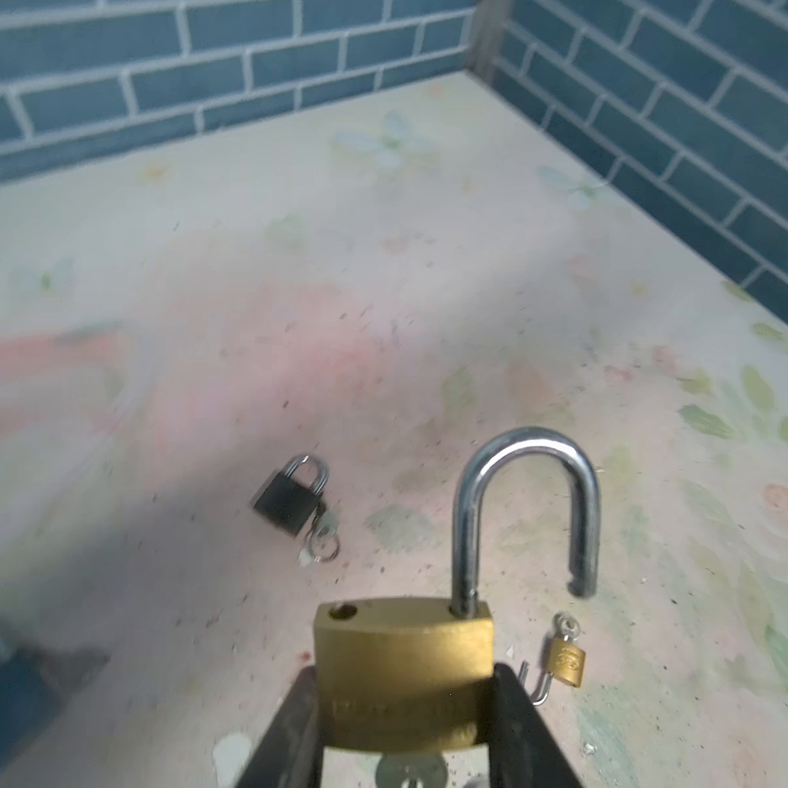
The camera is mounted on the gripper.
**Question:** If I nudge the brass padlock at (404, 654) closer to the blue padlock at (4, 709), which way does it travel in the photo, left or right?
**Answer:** left

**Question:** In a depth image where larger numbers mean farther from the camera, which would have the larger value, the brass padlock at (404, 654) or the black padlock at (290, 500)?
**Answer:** the black padlock

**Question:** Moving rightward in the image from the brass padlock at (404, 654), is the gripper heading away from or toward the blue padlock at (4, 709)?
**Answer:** away from

